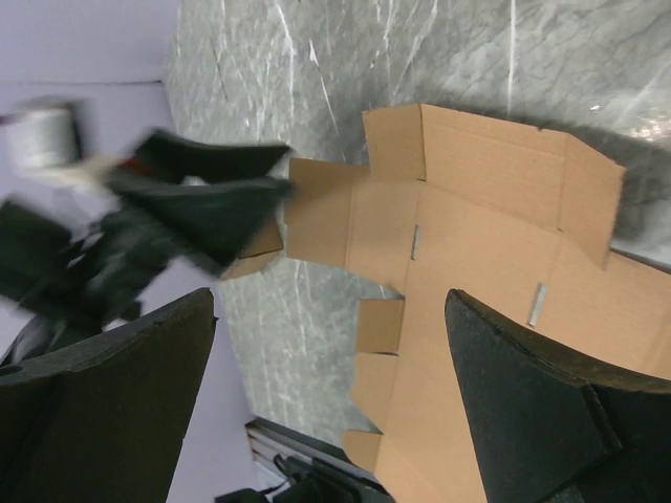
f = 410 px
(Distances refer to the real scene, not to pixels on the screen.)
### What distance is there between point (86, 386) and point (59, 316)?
roughly 30 centimeters

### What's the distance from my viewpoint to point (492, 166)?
roughly 26 centimeters

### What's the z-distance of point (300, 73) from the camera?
roughly 42 centimeters

